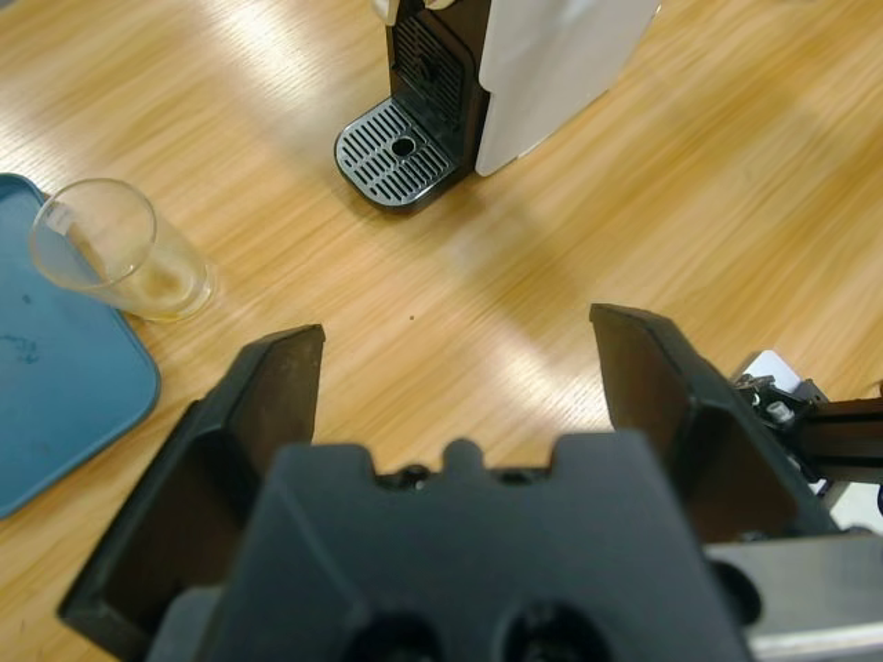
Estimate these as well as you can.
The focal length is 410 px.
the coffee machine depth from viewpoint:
24 centimeters
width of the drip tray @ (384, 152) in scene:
9 centimeters
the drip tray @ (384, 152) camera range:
33 centimeters
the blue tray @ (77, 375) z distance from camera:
30 centimeters
